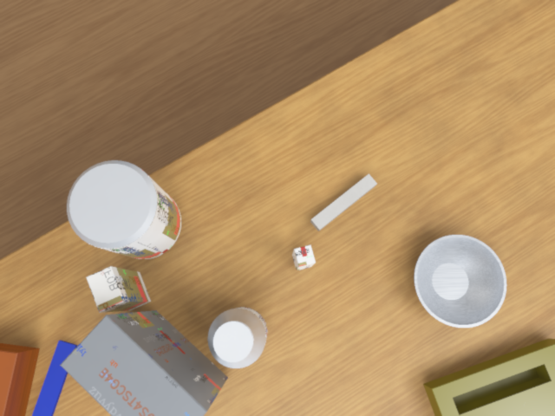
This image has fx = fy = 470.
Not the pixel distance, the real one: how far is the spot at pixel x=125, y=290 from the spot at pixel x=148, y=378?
103 mm
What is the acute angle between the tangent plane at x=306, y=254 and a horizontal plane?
0°
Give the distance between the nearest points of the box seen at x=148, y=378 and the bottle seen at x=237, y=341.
18 mm
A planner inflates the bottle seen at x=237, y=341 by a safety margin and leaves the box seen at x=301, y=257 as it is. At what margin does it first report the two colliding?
57 mm
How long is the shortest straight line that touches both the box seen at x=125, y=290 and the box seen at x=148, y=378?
11 mm
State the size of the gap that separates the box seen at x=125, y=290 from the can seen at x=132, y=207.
13 mm
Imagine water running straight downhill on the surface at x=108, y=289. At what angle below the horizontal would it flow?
0°
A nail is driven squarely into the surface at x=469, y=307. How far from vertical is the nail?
42°
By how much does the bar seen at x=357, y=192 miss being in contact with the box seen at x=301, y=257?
24 mm
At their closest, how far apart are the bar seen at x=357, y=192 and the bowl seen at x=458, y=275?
80 mm
